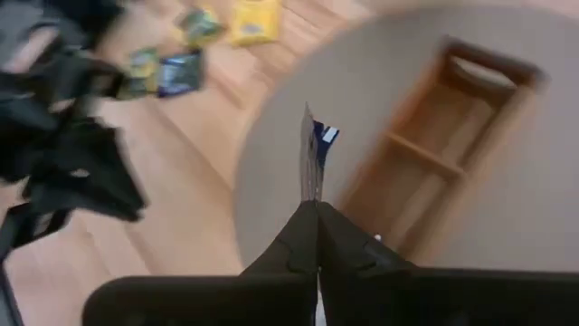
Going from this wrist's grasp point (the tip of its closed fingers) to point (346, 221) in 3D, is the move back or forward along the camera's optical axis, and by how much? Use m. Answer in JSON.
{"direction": "back", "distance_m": 0.022}

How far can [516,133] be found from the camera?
0.249 m

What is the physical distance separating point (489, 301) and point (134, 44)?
0.536 meters

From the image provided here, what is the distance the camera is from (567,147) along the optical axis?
0.768 feet

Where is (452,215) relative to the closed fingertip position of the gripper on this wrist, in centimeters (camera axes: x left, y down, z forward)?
(-10.8, 1.8, 10.0)

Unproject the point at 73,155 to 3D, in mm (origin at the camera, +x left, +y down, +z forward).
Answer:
(168, -7, 230)

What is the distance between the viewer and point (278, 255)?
2.57 inches

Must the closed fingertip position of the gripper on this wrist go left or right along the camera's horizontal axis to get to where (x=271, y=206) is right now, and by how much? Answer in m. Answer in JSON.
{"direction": "left", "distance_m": 0.026}

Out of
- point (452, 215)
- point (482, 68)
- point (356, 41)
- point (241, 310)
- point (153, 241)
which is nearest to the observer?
point (241, 310)

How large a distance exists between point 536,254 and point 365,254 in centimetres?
24.0

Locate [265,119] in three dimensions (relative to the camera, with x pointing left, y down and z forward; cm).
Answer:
(2.5, -5.1, 33.9)

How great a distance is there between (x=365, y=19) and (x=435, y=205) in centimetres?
21.6

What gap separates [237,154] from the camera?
340 mm

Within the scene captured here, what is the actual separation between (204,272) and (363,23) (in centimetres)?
32.5

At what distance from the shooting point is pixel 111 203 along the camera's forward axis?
0.815 ft

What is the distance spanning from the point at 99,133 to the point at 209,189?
0.129 metres

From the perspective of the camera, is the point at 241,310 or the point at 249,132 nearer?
the point at 241,310

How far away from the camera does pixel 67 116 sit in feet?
0.754

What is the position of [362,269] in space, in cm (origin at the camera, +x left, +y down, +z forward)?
(-1.6, 2.2, 6.1)

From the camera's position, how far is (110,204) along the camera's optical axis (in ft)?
0.813

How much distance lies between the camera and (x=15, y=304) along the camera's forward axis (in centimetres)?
40.2

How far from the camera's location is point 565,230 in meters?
0.222

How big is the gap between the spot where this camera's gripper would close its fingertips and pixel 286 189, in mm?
200

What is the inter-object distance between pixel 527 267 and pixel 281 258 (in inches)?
9.93

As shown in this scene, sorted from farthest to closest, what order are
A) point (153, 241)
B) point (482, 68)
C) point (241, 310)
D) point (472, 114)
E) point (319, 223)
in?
point (153, 241)
point (472, 114)
point (482, 68)
point (319, 223)
point (241, 310)

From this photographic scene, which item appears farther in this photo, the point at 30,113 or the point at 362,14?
the point at 362,14
